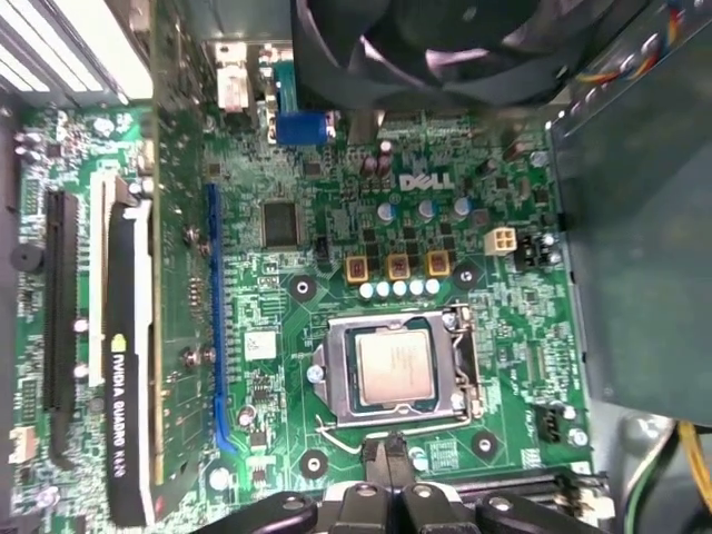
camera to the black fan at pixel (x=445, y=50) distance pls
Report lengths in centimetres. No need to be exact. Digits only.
13
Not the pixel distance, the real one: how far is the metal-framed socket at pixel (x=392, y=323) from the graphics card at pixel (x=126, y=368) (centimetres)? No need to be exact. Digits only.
11
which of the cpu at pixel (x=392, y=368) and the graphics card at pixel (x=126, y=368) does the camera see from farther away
cpu
